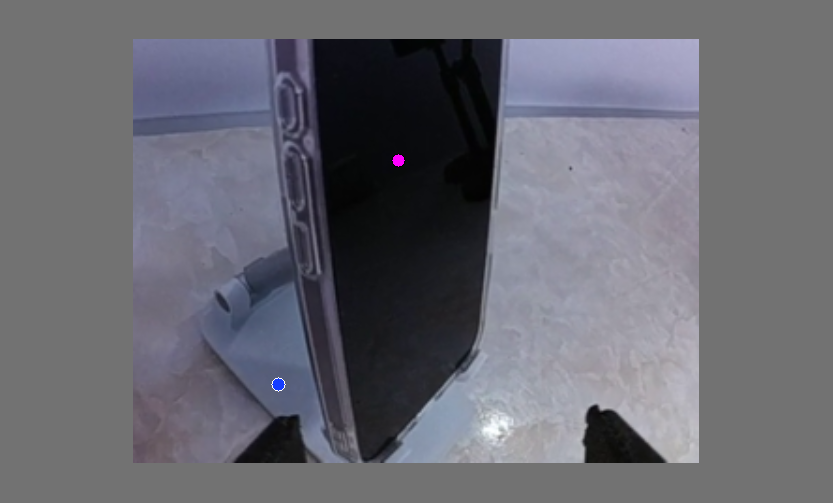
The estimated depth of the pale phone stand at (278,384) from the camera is 180 mm.
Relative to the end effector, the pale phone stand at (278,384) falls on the left.
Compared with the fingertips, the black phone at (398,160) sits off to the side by 10 mm to the left.
